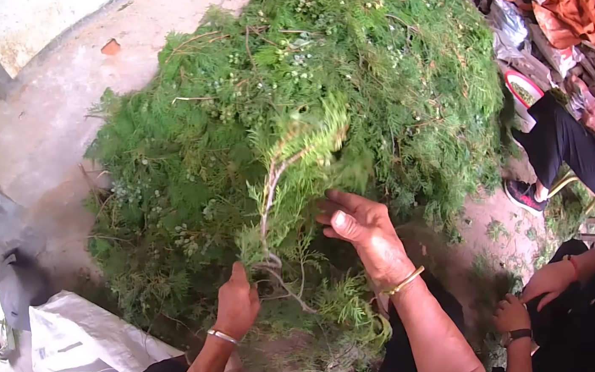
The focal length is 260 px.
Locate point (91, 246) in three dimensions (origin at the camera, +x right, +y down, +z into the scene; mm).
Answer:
(-891, 263, 851)

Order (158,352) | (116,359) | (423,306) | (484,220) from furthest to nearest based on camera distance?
(484,220), (158,352), (116,359), (423,306)

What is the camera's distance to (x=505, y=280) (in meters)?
0.663

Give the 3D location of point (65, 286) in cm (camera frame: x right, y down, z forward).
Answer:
(-106.6, 47.0, 77.8)

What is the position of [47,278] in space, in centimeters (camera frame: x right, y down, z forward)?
(-125.2, 47.1, 78.7)

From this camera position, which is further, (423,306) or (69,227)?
(69,227)

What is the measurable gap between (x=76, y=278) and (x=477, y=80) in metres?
1.784

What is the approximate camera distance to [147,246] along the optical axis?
73.2cm

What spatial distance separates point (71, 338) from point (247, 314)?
746 mm

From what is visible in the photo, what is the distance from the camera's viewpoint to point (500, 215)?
0.786 meters

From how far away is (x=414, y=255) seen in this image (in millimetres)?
718

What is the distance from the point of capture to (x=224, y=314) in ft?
1.200

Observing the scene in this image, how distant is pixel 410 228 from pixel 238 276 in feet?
1.713

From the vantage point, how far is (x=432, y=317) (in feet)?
0.847

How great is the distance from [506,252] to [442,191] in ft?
1.341

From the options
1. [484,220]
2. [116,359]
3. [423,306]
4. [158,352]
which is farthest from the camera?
[484,220]

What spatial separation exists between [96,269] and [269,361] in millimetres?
817

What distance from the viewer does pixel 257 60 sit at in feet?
2.250

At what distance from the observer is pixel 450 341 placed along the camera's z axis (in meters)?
0.238

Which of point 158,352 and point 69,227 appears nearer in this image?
point 158,352

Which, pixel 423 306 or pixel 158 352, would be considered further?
pixel 158 352

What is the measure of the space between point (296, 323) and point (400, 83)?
0.733 m

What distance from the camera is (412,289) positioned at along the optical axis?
274 millimetres
